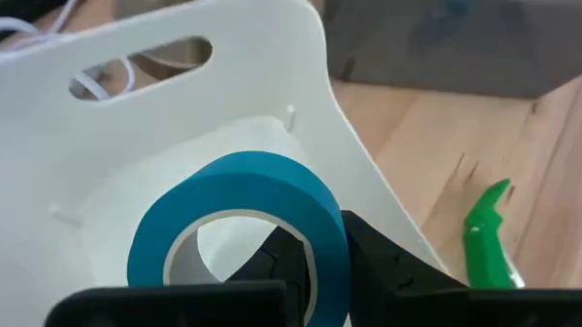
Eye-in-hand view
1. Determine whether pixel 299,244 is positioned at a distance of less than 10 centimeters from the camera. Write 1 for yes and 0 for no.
1
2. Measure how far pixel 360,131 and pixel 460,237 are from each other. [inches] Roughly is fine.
3 inches.
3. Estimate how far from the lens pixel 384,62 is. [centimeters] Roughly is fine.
20 centimeters.
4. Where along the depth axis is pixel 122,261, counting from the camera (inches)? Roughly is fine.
6 inches.
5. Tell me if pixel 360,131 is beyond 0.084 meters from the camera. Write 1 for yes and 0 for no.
1
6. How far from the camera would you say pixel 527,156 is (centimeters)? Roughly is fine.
21 centimeters.
